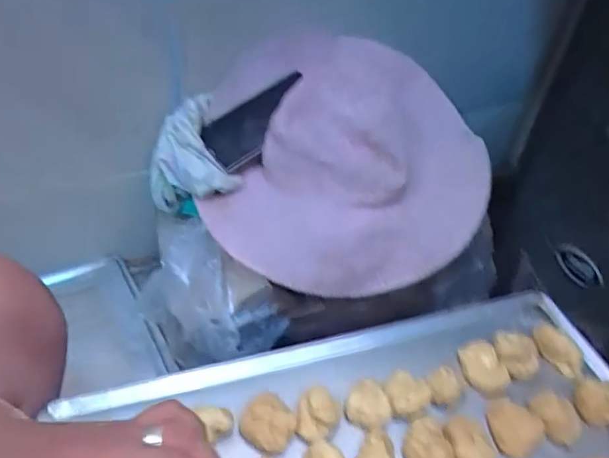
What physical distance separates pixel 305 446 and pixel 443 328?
0.167 meters

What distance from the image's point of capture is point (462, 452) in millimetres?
363

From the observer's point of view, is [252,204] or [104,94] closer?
[252,204]

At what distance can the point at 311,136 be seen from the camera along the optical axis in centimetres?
58.3

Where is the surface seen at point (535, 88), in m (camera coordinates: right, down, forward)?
(0.402, -0.244, 0.903)

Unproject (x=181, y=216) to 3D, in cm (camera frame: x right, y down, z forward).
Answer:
(-15.8, -1.6, 66.9)

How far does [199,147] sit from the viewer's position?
0.610m

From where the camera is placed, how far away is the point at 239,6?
0.482 m

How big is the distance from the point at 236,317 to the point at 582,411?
1.139 ft

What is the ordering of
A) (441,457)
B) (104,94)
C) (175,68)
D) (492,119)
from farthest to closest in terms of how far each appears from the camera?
(492,119)
(104,94)
(175,68)
(441,457)

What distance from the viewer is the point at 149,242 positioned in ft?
2.494

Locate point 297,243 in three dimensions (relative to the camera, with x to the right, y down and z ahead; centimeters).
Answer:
(-0.7, 1.6, 56.7)

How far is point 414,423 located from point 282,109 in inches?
14.14

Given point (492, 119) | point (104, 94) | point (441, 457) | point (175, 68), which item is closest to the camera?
point (441, 457)

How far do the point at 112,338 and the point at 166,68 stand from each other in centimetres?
35.7

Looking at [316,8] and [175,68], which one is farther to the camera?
[175,68]

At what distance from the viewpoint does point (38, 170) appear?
660mm

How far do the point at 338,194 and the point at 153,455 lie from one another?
14.21 inches

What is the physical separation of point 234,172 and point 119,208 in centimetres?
20.9

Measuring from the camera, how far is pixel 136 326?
699 millimetres

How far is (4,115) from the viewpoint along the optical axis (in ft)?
1.983

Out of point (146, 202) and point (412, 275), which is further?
point (146, 202)

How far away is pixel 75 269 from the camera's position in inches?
29.21
